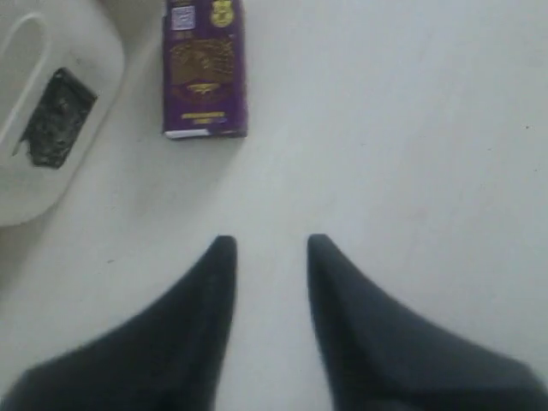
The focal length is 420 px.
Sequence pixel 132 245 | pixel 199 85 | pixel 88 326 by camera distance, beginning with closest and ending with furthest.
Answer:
pixel 88 326 → pixel 199 85 → pixel 132 245

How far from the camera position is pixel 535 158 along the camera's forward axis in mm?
269

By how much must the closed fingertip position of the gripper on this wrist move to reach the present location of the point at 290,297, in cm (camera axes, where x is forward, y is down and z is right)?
(14.8, 3.9, 1.0)

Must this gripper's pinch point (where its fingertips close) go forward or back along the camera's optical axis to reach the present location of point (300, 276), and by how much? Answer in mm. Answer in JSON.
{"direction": "forward", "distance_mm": 149}

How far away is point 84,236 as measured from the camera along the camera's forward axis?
0.28 metres

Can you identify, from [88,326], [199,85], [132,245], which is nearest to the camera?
[88,326]

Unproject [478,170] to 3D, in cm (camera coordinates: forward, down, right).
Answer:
(27.0, -1.0, 13.1)

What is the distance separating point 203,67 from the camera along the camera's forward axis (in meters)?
0.26

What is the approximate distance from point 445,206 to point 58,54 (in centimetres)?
24.0

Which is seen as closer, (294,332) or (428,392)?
(428,392)

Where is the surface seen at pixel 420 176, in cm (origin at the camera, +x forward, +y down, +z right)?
(27.2, -0.6, 9.5)

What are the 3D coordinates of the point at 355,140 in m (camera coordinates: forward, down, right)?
(0.278, -0.030, 0.055)

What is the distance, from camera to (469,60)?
280mm

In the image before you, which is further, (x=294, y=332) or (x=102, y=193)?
(x=102, y=193)

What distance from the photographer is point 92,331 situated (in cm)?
7.4

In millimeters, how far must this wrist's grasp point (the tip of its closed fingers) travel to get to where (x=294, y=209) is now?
157

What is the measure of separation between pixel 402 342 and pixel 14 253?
0.28m

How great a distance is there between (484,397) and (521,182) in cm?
24.5

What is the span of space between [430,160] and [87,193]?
227mm

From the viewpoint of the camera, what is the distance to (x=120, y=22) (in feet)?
0.99

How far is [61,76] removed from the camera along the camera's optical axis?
8.99 inches

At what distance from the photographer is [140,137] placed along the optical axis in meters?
0.29

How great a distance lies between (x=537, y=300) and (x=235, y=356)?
0.612ft

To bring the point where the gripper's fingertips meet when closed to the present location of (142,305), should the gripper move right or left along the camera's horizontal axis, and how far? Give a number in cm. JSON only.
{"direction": "left", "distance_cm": 2.9}

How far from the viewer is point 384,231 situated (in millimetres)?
269

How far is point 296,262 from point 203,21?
160 mm

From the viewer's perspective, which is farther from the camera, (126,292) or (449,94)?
(449,94)
